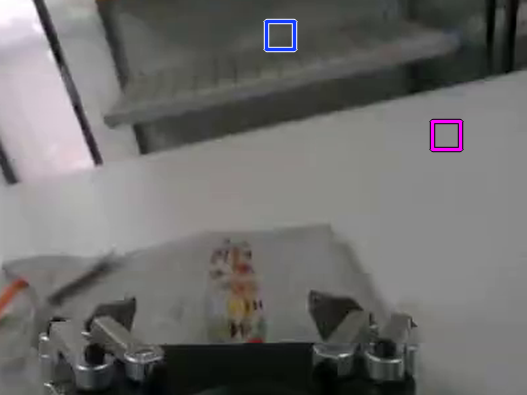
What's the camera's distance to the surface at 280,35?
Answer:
Close to 144.7 cm.
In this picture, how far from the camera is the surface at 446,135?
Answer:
49.8 cm, roughly.
